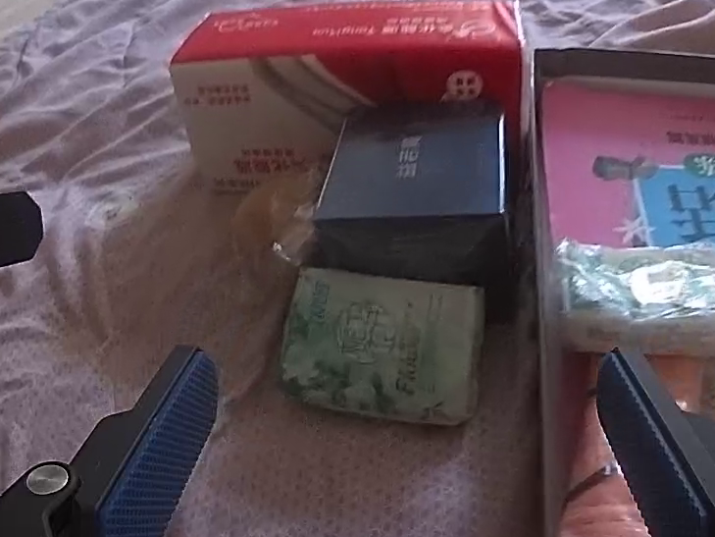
The span of the green tissue pack from edge to edge is 5 cm.
The physical width of the dark box at <415, 183> comes out to 7 cm.
The estimated length of the green tissue pack is 8 cm.
Taking depth into account, the dark box at <415, 183> and the green tissue pack at <366, 347> are 7 cm apart.
